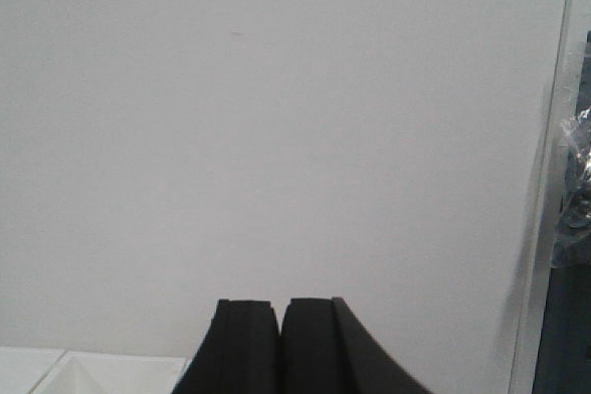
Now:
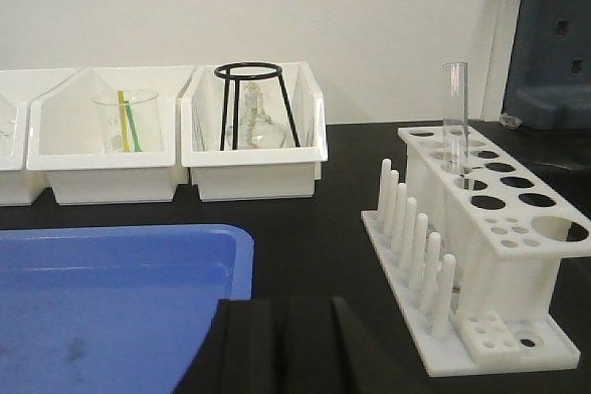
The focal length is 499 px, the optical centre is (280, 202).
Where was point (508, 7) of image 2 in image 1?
[529, 323]
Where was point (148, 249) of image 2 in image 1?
out of view
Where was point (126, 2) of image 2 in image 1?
[125, 282]
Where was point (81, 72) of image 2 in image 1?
[62, 366]
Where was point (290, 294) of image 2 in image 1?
out of view
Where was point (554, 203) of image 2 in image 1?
out of view
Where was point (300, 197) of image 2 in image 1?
out of view
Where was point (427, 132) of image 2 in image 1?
out of view
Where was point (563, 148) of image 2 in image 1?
out of view
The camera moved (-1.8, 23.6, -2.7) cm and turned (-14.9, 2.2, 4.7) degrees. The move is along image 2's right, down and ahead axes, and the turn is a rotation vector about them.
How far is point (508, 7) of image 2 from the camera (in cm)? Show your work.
Match in image 1: (529, 323)
Lens distortion: small
Without the rotation = (529, 323) rotated by (14.9, -2.2, -4.7) degrees = (504, 171)
Disparity in y = 171 - 7 = 164 px
Pixels from centre = 171 - 202 = -31 px
Depth = (focal length * move down - pixels from centre * move ahead) / disparity = (499 * 23.6 - (-31) * (-2.7)) / 164 = (11776.4 - 83.7) / 164 = 11692.7 / 164 = 71.3 cm
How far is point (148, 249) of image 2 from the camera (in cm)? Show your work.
Match in image 1: out of view, so can't triangulate
Depth: about 44.2 cm
